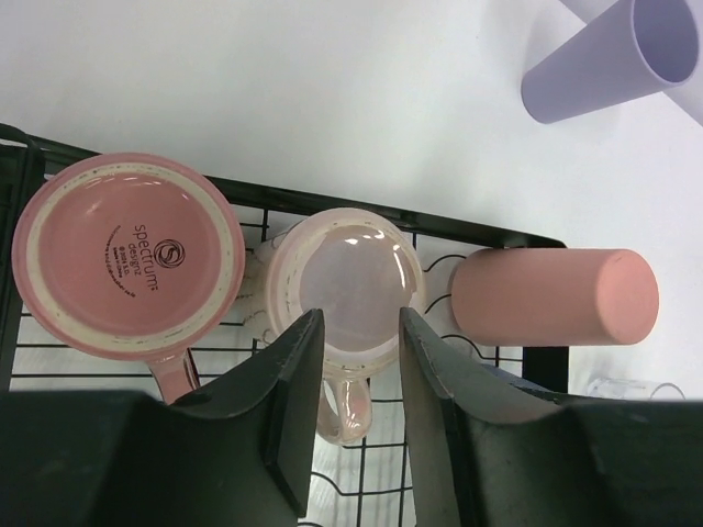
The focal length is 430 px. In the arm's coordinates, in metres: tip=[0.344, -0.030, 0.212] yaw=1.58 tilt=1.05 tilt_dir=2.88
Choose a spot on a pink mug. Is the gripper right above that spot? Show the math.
Pink mug: at (127, 244)
Where the gripper would land: (254, 316)
Error right in the image ~ -0.077 m
Error up in the image ~ 0.031 m
Image right, in the arm's axes = (cos(yaw), sin(yaw)) = (cos(1.58), sin(1.58)) = (-0.009, 1.000)
Image up, in the arm's axes = (-sin(yaw), cos(yaw)) = (-1.000, -0.009)
Move = error right * image right + error up * image up = -0.077 * (-0.009, 1.000) + 0.031 * (-1.000, -0.009) = (-0.030, -0.077) m
Target = tip + move = (0.344, -0.030) + (-0.030, -0.077) = (0.314, -0.107) m
Length of the move = sqrt((-0.030)**2 + (-0.077)**2) = 0.083 m
Lined up (within 0.02 m)? 0.083 >= 0.02, so no
